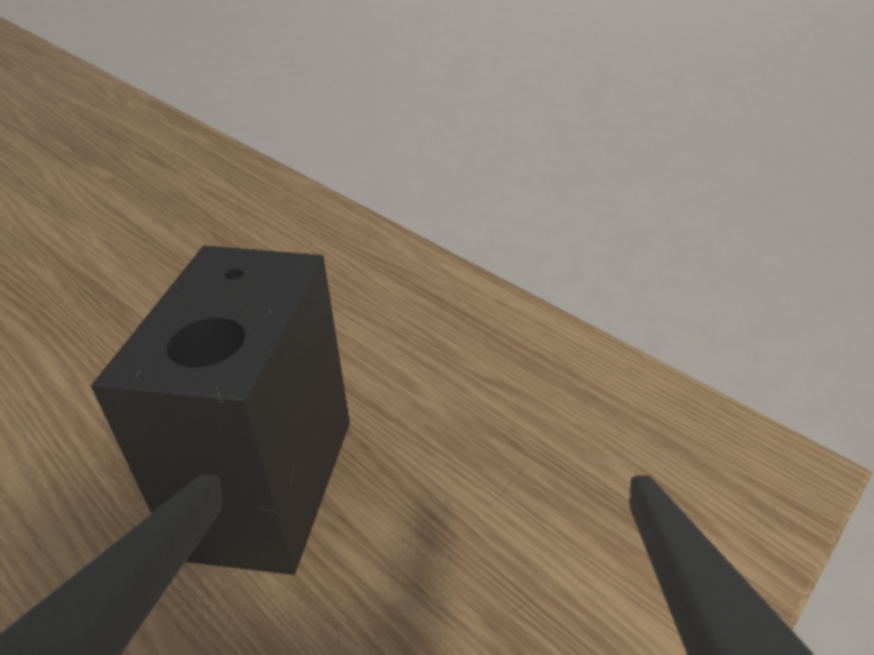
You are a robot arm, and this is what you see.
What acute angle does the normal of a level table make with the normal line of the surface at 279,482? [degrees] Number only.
90
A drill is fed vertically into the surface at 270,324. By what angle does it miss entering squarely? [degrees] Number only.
0
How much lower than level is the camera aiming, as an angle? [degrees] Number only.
41
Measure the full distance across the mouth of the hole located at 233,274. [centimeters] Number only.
0.5
